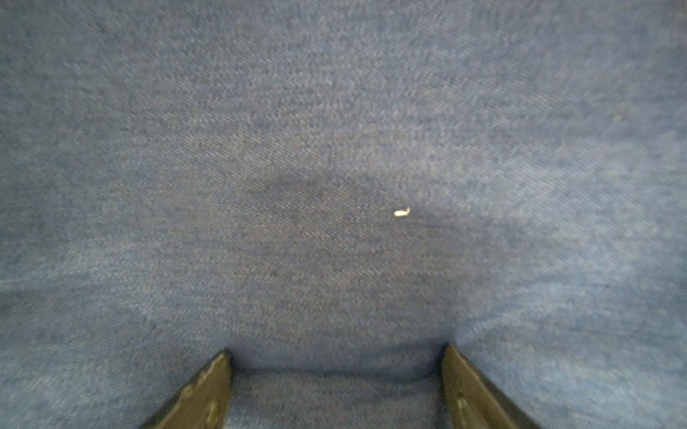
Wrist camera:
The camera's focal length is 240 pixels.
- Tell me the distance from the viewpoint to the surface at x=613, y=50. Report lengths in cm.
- 8.3 cm
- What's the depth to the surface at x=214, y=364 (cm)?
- 8.2 cm
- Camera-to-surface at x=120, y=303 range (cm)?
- 9.6 cm
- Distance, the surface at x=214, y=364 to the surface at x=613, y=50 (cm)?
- 17.0 cm
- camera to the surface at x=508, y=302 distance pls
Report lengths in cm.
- 9.4 cm
